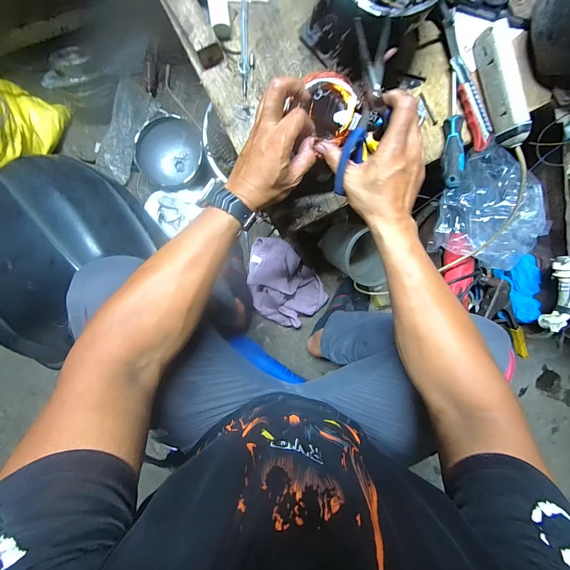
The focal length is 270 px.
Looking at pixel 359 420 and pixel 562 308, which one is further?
pixel 562 308

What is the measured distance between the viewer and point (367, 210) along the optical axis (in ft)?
1.079

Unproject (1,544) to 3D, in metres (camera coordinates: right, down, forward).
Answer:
(-0.165, 0.151, 0.158)

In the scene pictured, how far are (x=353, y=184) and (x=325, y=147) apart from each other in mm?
62

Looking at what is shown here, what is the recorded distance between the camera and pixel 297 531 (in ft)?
0.659

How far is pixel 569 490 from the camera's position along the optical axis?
0.919m

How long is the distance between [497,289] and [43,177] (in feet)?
3.190

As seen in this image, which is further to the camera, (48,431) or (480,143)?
(480,143)

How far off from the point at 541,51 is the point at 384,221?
1.306 ft

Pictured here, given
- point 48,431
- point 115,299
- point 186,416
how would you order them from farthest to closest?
point 186,416, point 115,299, point 48,431

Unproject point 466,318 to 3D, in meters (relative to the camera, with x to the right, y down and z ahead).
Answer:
(0.205, 0.038, 0.307)

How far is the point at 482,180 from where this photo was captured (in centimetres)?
54.6

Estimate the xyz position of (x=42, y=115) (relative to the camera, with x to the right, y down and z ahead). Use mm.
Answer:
(-609, -426, 681)

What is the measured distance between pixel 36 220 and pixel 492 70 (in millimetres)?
790

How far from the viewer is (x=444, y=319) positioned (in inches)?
11.96

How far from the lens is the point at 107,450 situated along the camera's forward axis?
0.687 feet

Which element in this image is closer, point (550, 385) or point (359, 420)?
point (359, 420)

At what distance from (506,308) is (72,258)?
0.949m

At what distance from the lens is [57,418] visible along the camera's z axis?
0.723ft

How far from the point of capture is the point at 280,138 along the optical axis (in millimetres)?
302

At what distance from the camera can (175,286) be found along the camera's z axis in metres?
0.293

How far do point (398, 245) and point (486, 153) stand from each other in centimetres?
38.6

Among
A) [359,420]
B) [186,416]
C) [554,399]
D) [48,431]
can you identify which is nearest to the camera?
[48,431]
